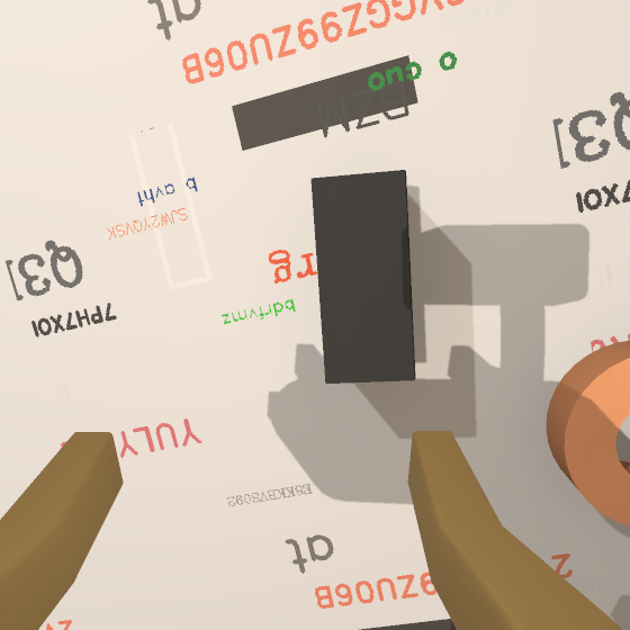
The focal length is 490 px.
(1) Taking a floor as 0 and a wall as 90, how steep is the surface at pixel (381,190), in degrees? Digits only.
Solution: 0
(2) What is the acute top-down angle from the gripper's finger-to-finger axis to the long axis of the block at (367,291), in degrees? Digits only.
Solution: 86
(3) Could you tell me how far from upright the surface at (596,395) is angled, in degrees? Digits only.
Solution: 90
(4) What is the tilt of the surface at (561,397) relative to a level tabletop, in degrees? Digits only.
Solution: 90
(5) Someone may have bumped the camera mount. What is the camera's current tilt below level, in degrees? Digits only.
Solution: 79
